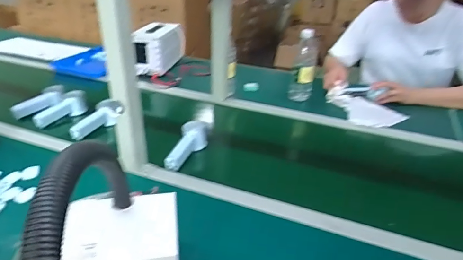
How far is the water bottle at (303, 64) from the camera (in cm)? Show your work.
Opposite edges: (311, 28), (297, 101)
Actual span: about 23.8 cm
Apparent span = sqrt((311 - 297)^2 + (101 - 28)^2) = 74 px
Focal length: about 350 px
Distance from the camera = focal length * actual span / apparent span = 350 * 23.8 / 74 = 112.6 cm
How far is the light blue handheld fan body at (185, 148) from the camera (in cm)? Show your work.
Opposite edges: (202, 121), (175, 171)
Actual span: about 13.6 cm
Apparent span = sqrt((202 - 175)^2 + (171 - 121)^2) = 57 px
Distance from the camera = focal length * actual span / apparent span = 350 * 13.6 / 57 = 83.5 cm
